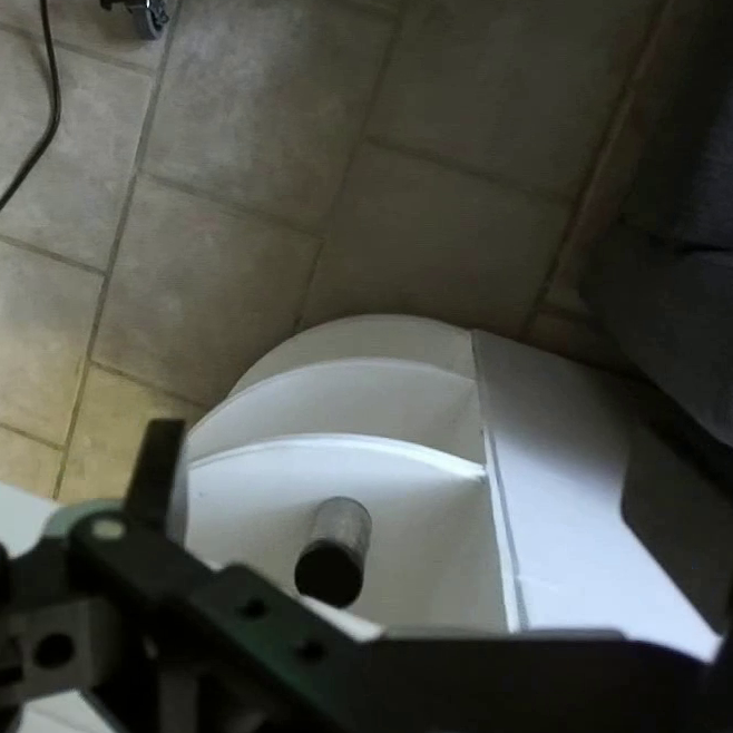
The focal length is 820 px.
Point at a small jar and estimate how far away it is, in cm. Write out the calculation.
Position in the image: (339, 548)
Opposite edges: (309, 540), (365, 561)
Size in pixels = sqrt((365 - 309)^2 + (561 - 540)^2) = 60 px
True size: about 3.9 cm
Distance from the camera = focal length * true size / size in pixels = 820 * 3.9 / 60 = 53.3 cm
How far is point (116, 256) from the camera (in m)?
1.195
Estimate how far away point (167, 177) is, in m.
1.147
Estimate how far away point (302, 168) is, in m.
1.104
